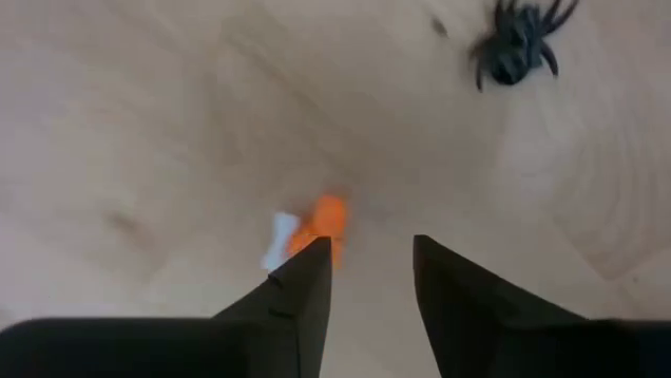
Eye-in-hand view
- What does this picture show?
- A gripper's two black fingers are over a pale brown surface with a small orange and white object and a dark spider-shaped object on it.
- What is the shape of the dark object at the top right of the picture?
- Spider-like, with several legs
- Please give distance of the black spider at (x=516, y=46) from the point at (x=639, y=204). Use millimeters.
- 83 mm.
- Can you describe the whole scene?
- The camera looks down at a blurry, light brown surface that looks like wood, with some darker marks on it. Two black gripper fingers come in from the bottom, and a small orange and white object lies just beyond the left one. A dark, spider-shaped object sits near the top right.
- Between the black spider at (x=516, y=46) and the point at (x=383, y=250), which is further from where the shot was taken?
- The point at (x=383, y=250).
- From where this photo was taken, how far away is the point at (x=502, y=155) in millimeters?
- 128 mm.
